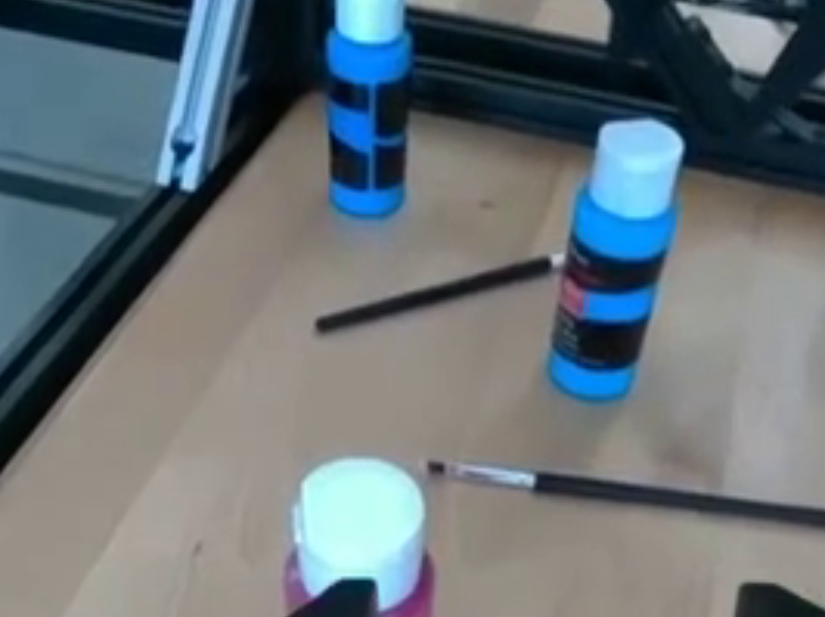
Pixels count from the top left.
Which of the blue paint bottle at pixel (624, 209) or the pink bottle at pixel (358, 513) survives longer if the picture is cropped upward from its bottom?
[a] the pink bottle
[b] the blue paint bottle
b
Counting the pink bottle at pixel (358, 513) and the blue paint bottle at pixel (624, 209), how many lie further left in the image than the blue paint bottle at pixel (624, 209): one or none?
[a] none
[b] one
b
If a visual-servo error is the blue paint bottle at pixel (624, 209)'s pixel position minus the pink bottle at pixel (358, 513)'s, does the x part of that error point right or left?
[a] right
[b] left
a
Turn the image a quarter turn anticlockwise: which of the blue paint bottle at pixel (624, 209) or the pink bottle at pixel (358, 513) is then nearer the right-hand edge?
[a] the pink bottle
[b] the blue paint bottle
a
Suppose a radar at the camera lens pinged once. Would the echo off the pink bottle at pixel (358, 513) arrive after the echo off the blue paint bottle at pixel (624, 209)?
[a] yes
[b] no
b
